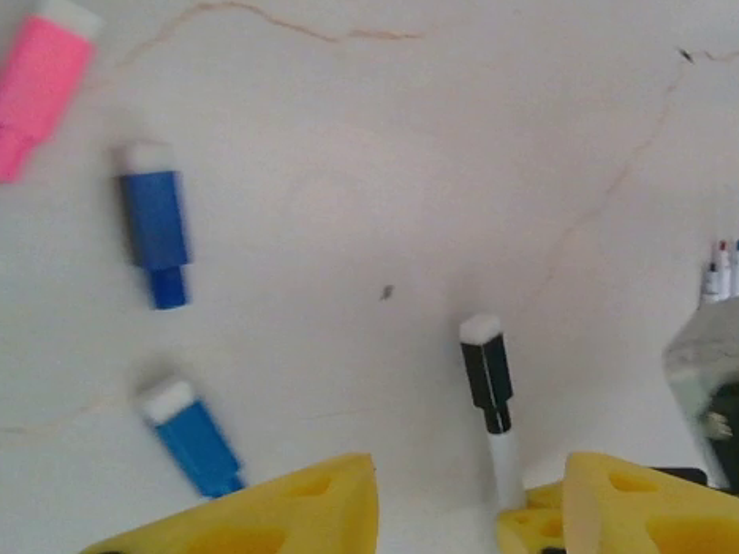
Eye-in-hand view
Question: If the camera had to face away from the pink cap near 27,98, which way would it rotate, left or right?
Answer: Right.

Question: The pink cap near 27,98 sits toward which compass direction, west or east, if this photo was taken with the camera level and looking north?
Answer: West.

